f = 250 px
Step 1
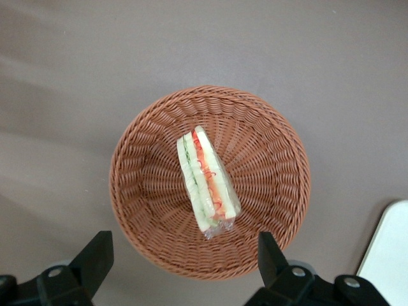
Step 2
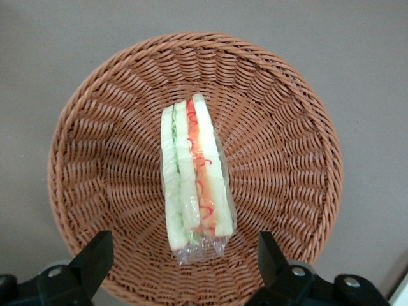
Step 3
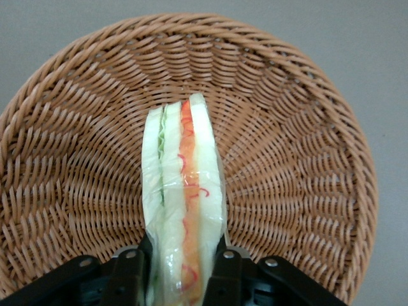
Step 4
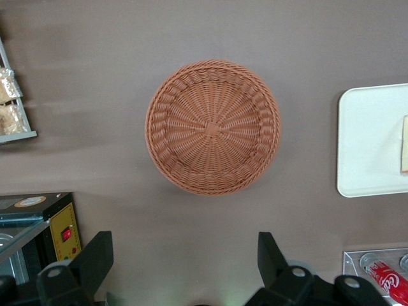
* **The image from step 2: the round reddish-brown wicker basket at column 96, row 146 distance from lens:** 27.5 centimetres
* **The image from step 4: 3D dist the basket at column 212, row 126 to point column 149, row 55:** 21.3 centimetres
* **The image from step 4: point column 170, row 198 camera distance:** 62.8 centimetres
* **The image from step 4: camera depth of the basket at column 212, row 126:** 57.4 centimetres
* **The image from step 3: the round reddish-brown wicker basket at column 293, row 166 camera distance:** 22.7 centimetres
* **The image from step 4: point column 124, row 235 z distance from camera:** 65.0 centimetres
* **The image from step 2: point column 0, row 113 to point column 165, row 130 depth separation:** 6.0 centimetres
